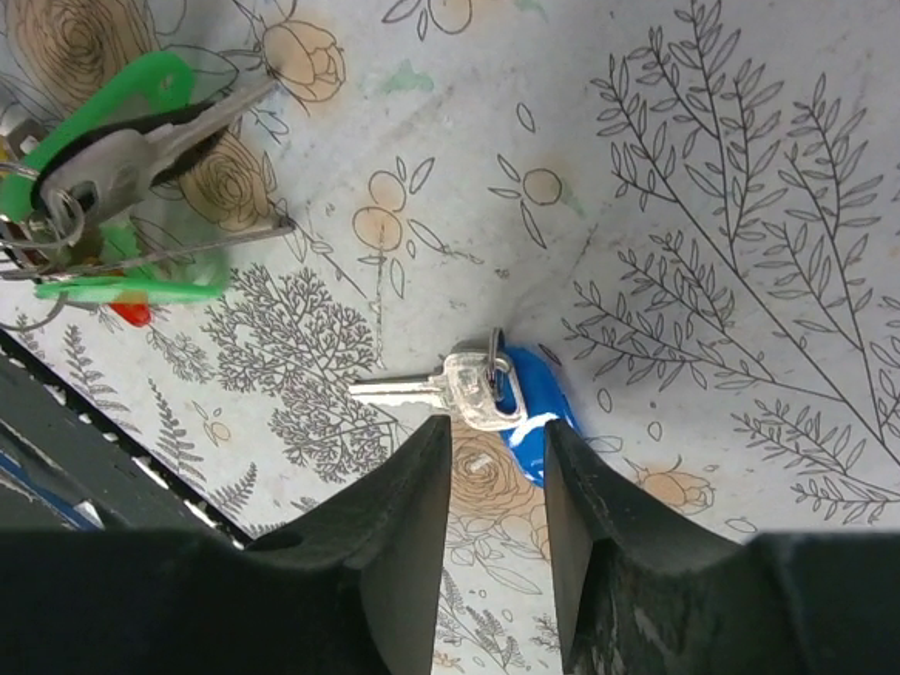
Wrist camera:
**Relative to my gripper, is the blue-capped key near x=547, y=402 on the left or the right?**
right

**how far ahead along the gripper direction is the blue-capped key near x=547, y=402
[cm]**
0.6cm

